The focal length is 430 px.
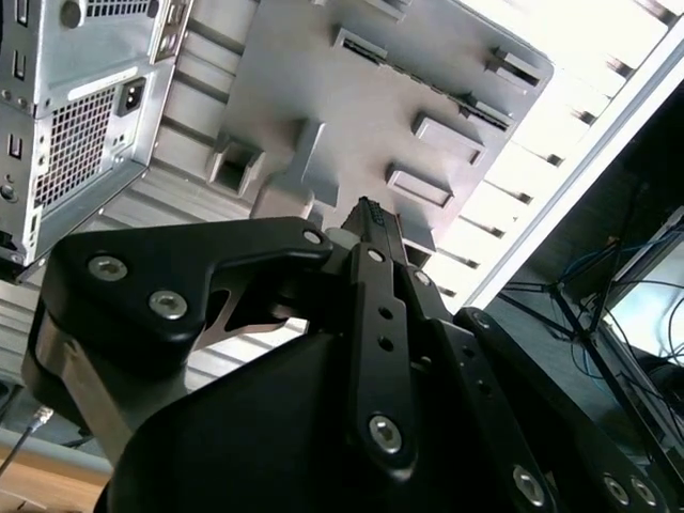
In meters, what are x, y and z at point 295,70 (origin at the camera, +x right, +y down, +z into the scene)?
(-0.034, -0.139, 0.321)

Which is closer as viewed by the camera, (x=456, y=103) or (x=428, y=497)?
(x=428, y=497)

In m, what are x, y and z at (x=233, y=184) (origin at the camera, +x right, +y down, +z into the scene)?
(-0.086, -0.055, 0.341)

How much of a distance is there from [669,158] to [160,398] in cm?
142.4

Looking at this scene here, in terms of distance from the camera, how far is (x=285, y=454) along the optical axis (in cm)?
6.3

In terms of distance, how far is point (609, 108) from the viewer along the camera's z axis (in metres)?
0.33

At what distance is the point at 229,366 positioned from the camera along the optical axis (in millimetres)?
503

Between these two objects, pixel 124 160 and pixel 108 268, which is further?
pixel 124 160

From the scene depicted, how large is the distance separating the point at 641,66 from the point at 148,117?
1.258 feet

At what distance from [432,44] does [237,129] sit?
16.5 cm

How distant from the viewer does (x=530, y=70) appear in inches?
11.50

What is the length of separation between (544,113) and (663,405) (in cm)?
111.9

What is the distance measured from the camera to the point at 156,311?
0.07 m

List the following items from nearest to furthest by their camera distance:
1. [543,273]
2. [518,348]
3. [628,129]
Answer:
1. [518,348]
2. [628,129]
3. [543,273]

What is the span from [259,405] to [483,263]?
1.242 ft

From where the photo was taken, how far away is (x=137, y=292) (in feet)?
0.25

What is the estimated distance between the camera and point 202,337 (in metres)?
0.10

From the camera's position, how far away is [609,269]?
3.829ft

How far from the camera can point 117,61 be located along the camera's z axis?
229 mm

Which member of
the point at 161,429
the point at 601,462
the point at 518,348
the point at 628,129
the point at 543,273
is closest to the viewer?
the point at 161,429

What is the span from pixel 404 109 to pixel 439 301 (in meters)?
0.25

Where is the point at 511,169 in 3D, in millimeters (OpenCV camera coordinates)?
(146, -72, 362)

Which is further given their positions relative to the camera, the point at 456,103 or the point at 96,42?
the point at 456,103
